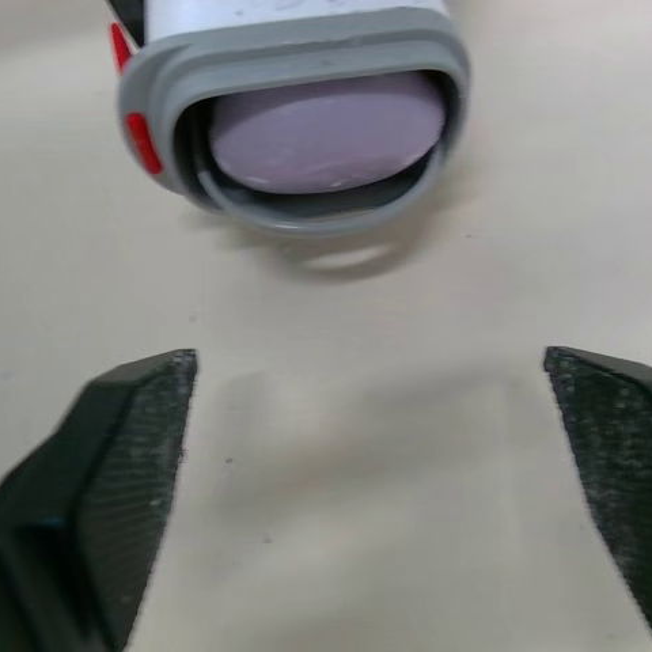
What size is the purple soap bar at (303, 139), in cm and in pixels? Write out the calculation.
True size ≈ 4.6 cm
Edge pixels: (213, 151), (443, 122)
Apparent size = √((443 − 213)² + (151 − 122)²) = 232 px
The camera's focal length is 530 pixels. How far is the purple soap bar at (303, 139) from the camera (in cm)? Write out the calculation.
Depth = focal length × true size / apparent size = 530 × 4.6 / 232 = 10.5 cm
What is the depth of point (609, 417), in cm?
8.2
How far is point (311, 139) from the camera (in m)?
0.101
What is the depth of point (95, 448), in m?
0.064
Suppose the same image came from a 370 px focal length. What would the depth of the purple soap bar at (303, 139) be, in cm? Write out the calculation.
Depth = focal length × true size / apparent size = 370 × 4.6 / 232 = 7.3 cm
